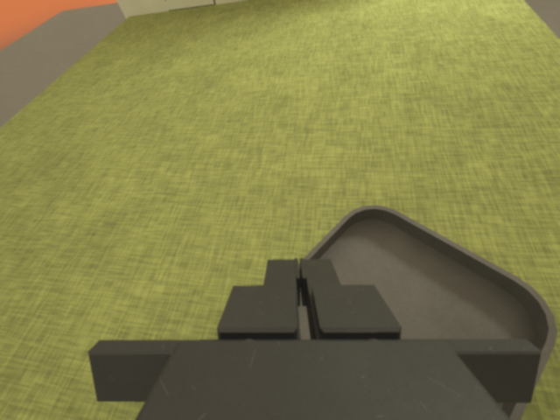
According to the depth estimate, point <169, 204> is 28.1 cm from the camera.
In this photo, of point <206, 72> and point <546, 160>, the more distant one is point <206, 72>.
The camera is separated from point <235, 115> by 35.7 cm.
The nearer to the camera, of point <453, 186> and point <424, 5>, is point <453, 186>.
